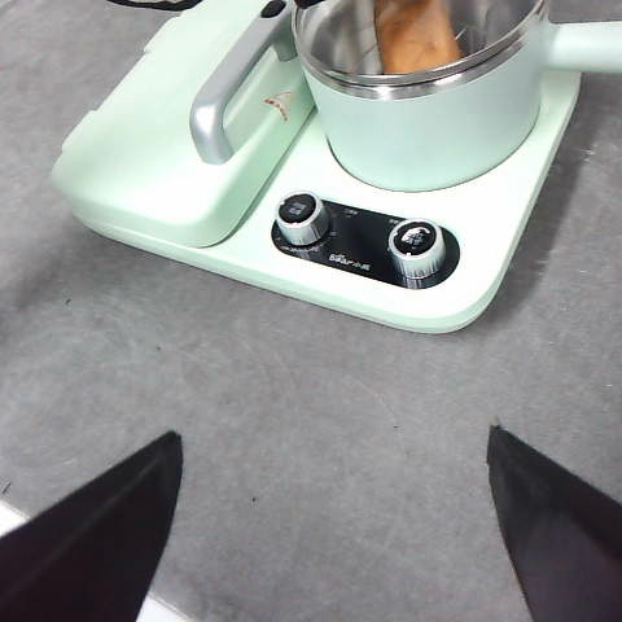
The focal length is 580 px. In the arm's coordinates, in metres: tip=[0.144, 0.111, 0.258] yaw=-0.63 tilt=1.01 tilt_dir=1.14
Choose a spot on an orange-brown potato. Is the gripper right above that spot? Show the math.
Orange-brown potato: at (419, 33)
Spot straight below the gripper: (467, 613)
Offset right in the picture ~ 0.025 m, after correcting for the viewing angle (in raw pixels, the point is left of the landing spot)
Offset up in the picture ~ 0.298 m
Picture right, in the arm's axes = (cos(yaw), sin(yaw)) = (cos(-0.63), sin(-0.63)) = (0.808, -0.589)
Picture up, in the arm's axes = (-sin(yaw), cos(yaw)) = (0.589, 0.808)
Move = offset right * picture right + offset up * picture up = 0.025 * (0.808, -0.589) + 0.298 * (0.589, 0.808) = (0.196, 0.226) m
Target = tip + move = (0.144, 0.111) + (0.196, 0.226) = (0.340, 0.337) m
Distance to move = sqrt(0.196**2 + 0.226**2) = 0.299 m
Lined up (within 0.02 m)? 0.299 >= 0.02, so no
